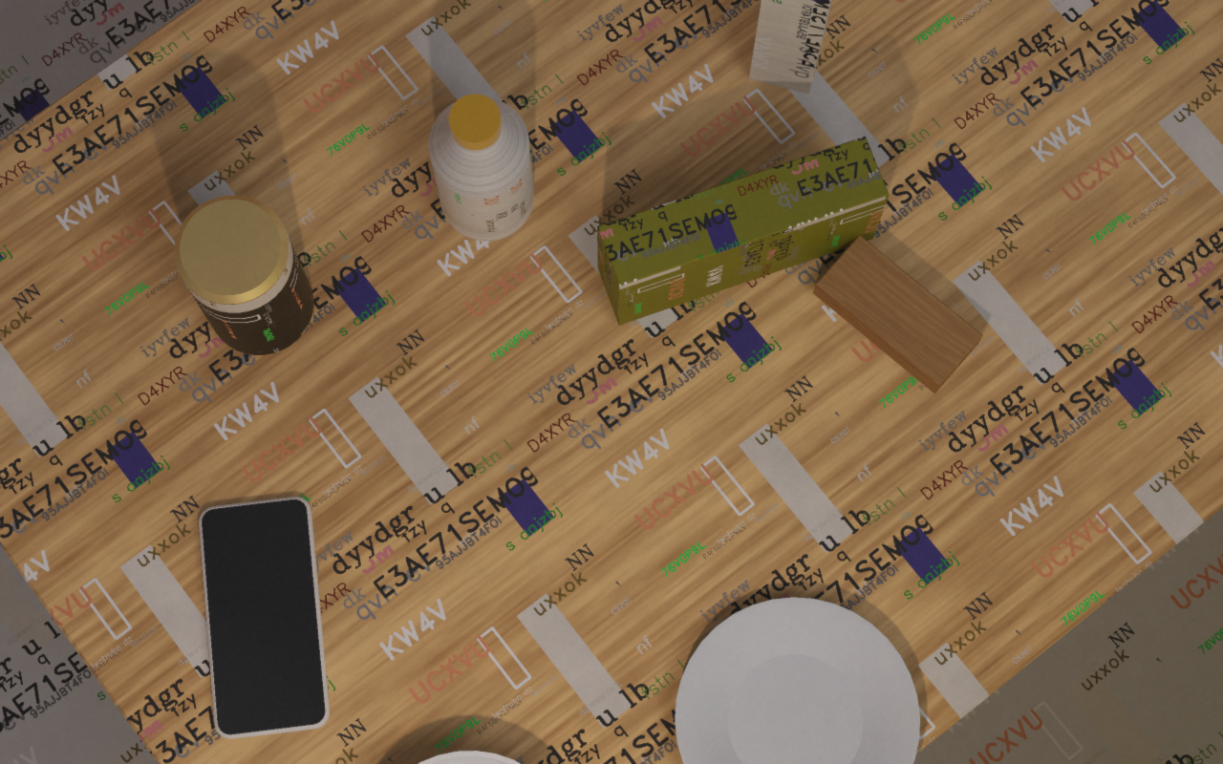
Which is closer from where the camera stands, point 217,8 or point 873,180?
point 873,180

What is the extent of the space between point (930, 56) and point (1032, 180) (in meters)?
0.105

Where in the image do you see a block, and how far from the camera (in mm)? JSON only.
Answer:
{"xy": [897, 313], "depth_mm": 1380}

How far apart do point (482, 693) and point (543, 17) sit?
1.440ft

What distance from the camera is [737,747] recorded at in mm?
1333

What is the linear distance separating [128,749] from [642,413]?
0.987 m

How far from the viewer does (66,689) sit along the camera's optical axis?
2.191 meters

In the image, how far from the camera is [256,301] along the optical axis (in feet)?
4.227

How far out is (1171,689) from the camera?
7.190ft

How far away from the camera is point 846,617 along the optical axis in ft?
4.385

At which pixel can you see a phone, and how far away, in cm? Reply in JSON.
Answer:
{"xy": [264, 618], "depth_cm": 134.7}

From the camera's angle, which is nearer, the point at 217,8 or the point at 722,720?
the point at 722,720

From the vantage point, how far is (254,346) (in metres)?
1.371

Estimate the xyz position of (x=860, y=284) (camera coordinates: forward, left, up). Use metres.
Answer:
(1.385, -0.154, 0.061)

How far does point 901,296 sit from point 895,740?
10.70 inches

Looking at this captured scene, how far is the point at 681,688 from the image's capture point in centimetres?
132.5

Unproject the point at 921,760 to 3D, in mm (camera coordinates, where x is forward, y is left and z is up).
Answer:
(2174, -301, -368)

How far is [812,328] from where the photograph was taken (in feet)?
4.597
